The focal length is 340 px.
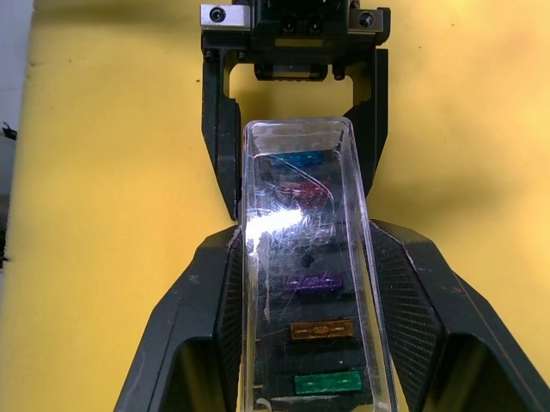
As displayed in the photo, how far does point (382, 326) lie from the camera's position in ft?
0.274

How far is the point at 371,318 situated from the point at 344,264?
0.055 feet

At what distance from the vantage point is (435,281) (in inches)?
2.59

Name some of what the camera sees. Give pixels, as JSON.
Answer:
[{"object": "clear cover", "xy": [297, 249]}]

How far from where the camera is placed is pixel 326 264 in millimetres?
99

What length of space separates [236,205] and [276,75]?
0.209ft

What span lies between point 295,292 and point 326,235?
20 mm

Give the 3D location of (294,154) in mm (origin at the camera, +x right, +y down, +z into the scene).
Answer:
(7, -17, 116)

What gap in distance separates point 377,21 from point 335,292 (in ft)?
0.327

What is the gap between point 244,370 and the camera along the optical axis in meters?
0.089

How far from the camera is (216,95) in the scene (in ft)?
0.432

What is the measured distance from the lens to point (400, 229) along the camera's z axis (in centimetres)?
8.7

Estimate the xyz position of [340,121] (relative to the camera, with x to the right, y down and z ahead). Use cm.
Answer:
(2.2, -2.7, 11.2)

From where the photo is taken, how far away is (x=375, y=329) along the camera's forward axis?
0.086 meters

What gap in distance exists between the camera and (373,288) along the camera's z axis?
8.9 centimetres

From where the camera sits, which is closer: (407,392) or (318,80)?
(407,392)

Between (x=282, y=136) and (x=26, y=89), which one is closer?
(x=282, y=136)

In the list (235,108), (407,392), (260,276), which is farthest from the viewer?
(235,108)
